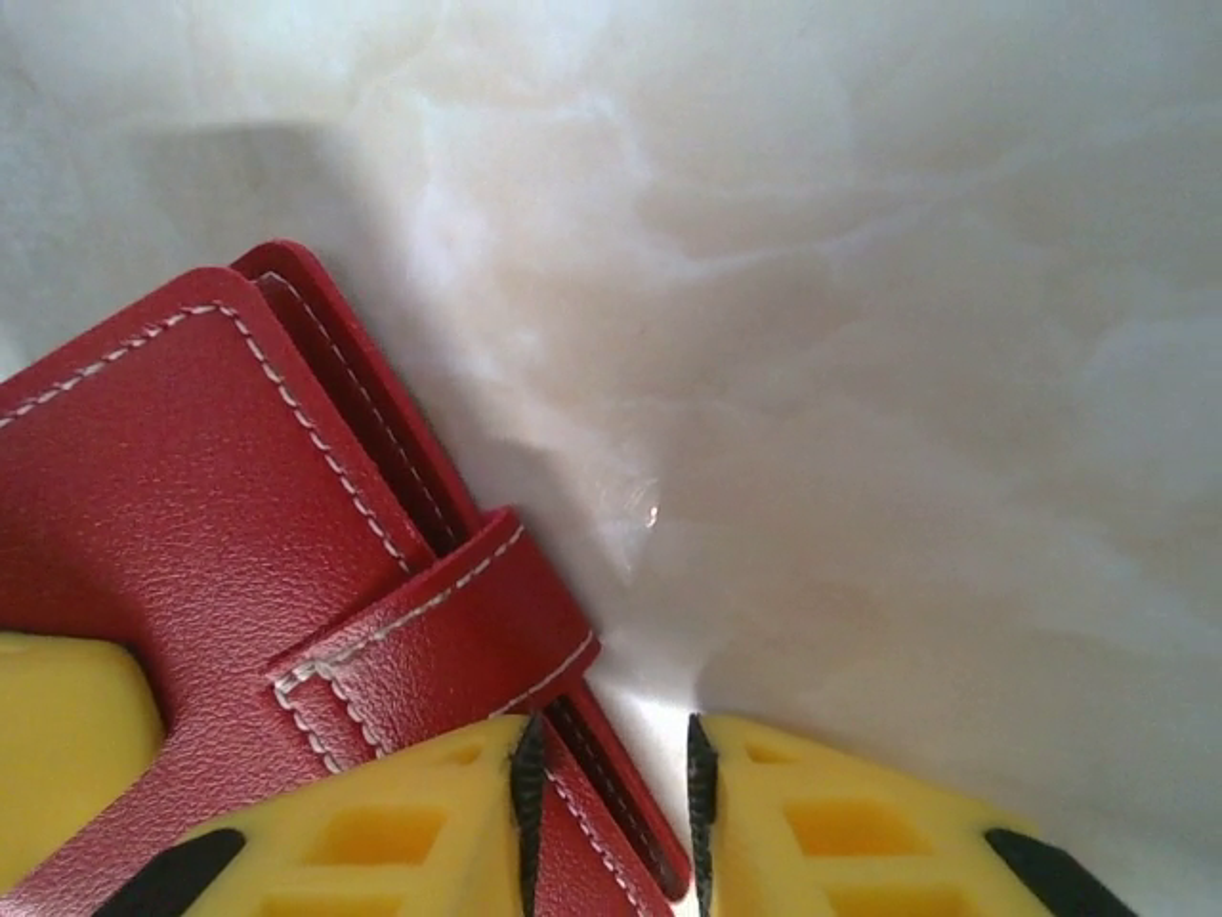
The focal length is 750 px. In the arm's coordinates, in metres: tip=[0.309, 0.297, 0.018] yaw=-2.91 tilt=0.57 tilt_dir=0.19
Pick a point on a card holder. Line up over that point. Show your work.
Card holder: pixel (191, 497)
Going straight down, the gripper lands at: (641, 720)
Error right in the image ≈ -0.049 m
Error up in the image ≈ 0.030 m
Image right, in the arm's axes = (cos(yaw), sin(yaw)) = (cos(-2.91), sin(-2.91)) = (-0.973, -0.230)
Image up, in the arm's axes = (-sin(yaw), cos(yaw)) = (0.230, -0.973)
Move = error right · image right + error up · image up = -0.049 · (-0.973, -0.230) + 0.030 · (0.230, -0.973) = (0.055, -0.018) m
Target = tip + move = (0.309, 0.297) + (0.055, -0.018) = (0.364, 0.279) m
Distance to move = √(0.055² + (-0.018)²) = 0.058 m
Lined up to begin with (within 0.02 m)? 0.058 ≥ 0.02, so no
